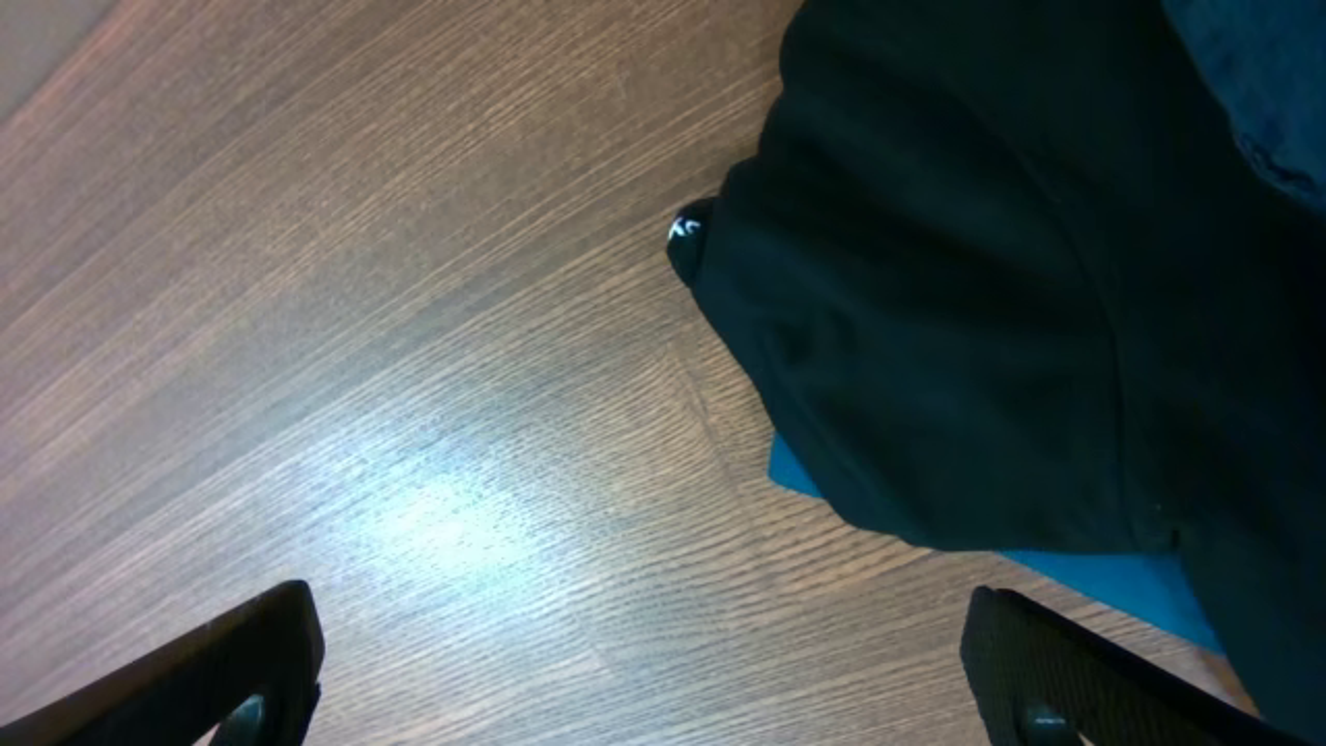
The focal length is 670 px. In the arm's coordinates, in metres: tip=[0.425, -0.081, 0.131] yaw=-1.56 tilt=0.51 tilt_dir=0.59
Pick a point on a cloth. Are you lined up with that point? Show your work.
Cloth: at (1130, 581)
Going straight down, the gripper lands at: (777, 474)
Gap right in the picture ≈ 0.103 m
Gap up in the picture ≈ -0.026 m
Picture right, in the arm's axes = (cos(yaw), sin(yaw)) = (cos(-1.56), sin(-1.56)) = (0.011, -1.000)
Picture up, in the arm's axes = (-sin(yaw), cos(yaw)) = (1.000, 0.011)
Move = gap right * picture right + gap up * picture up = 0.103 * (0.011, -1.000) + (-0.026) * (1.000, 0.011) = (-0.025, -0.103) m
New position = tip + move = (0.425, -0.081) + (-0.025, -0.103) = (0.400, -0.184) m
Distance to move = sqrt((-0.025)^2 + (-0.103)^2) = 0.106 m
Lined up (within 0.02 m)? 0.106 >= 0.02, so no
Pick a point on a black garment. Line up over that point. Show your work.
Black garment: at (997, 266)
Going straight down, the gripper lands at: (777, 474)
Gap right in the picture ≈ 0.064 m
Gap up in the picture ≈ 0.064 m
Picture right, in the arm's axes = (cos(yaw), sin(yaw)) = (cos(-1.56), sin(-1.56)) = (0.011, -1.000)
Picture up, in the arm's axes = (-sin(yaw), cos(yaw)) = (1.000, 0.011)
Move = gap right * picture right + gap up * picture up = 0.064 * (0.011, -1.000) + 0.064 * (1.000, 0.011) = (0.065, -0.063) m
New position = tip + move = (0.425, -0.081) + (0.065, -0.063) = (0.490, -0.144) m
Distance to move = sqrt(0.065^2 + (-0.063)^2) = 0.091 m
Lined up before moving (within 0.02 m)? 0.091 >= 0.02, so no
